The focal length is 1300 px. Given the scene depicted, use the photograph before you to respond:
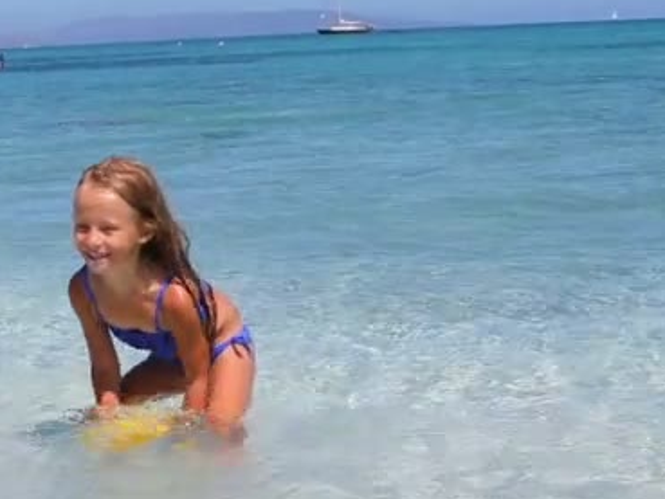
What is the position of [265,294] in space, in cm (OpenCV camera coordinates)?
(-33, 22, 642)

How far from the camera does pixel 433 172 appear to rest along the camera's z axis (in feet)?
36.6

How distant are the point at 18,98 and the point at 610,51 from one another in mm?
28090

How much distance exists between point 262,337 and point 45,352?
91 cm

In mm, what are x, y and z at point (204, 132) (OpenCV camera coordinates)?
(-1638, -1499, 16647)

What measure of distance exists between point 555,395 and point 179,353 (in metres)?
1.46

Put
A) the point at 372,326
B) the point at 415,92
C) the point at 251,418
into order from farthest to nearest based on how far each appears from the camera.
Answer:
the point at 415,92 > the point at 372,326 > the point at 251,418

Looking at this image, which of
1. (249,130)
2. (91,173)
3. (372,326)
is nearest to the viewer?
(91,173)

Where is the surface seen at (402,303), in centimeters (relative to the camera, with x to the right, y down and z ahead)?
(33, 25, 611)

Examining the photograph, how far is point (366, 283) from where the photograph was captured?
6.59m

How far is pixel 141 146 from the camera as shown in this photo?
15128mm

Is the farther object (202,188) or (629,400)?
(202,188)

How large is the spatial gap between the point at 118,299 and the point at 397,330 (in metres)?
2.05

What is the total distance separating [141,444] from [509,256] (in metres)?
3.60

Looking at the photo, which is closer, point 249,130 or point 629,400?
point 629,400

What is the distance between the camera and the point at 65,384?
195 inches

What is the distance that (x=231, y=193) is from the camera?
10.2m

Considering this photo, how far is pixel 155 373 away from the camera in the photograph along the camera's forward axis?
4.11m

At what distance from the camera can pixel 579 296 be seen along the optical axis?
240 inches

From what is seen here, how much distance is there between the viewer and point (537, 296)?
614 cm

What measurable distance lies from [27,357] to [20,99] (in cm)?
2490

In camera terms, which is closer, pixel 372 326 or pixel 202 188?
pixel 372 326

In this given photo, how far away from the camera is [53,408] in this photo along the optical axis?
464cm
